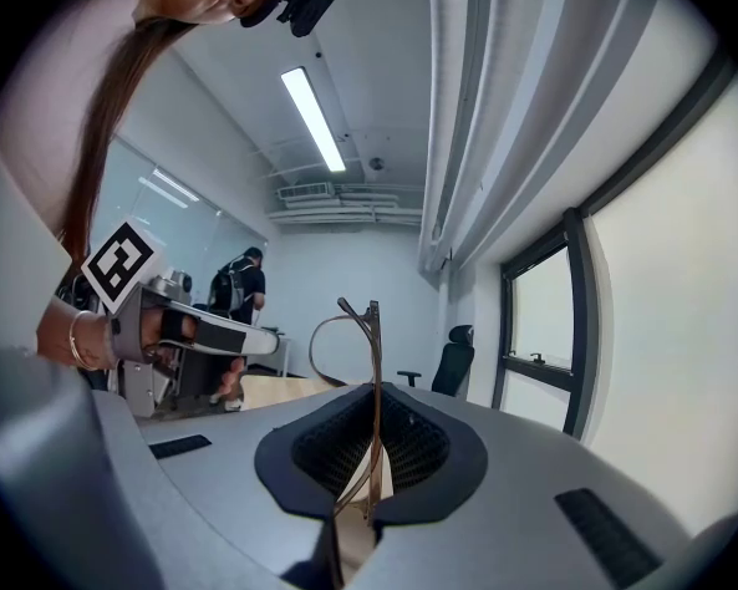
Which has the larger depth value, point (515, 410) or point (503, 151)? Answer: point (515, 410)
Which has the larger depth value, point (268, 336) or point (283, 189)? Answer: point (283, 189)
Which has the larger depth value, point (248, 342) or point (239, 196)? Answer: point (239, 196)
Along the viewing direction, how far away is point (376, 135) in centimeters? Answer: 187.6
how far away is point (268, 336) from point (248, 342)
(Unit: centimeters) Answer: 1.9
